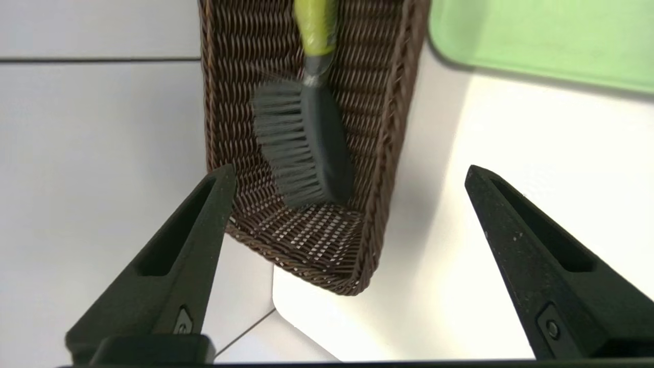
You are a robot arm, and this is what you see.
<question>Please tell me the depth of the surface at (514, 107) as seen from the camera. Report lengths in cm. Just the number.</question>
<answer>25.6</answer>
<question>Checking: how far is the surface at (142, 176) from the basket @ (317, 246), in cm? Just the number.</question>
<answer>17.6</answer>
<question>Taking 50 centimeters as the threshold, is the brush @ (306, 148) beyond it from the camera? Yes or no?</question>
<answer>No</answer>
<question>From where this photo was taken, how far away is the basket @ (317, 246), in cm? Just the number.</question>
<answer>33.2</answer>
